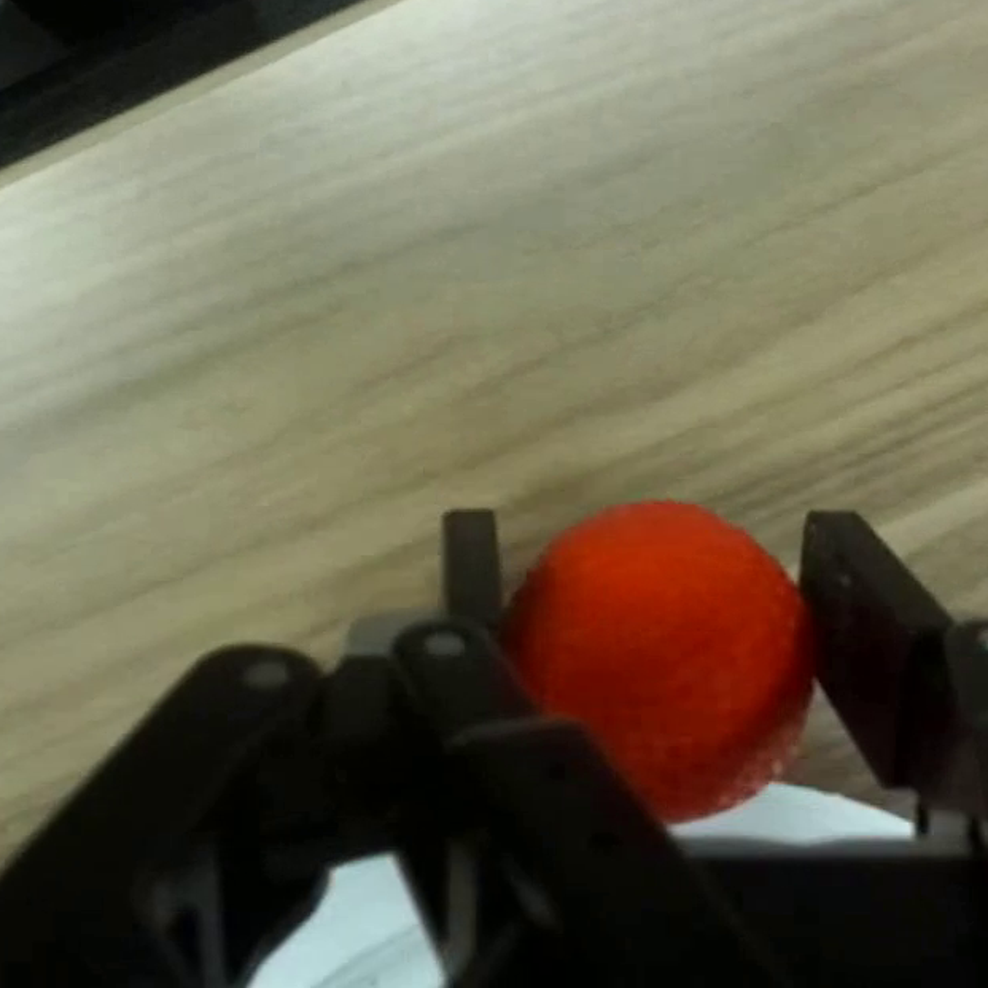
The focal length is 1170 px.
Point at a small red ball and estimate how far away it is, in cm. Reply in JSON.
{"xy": [661, 656], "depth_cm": 15.3}
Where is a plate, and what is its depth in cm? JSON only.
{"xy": [358, 934], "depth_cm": 20.0}
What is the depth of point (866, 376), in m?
0.213
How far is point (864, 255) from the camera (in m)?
0.209
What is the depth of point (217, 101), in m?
0.193
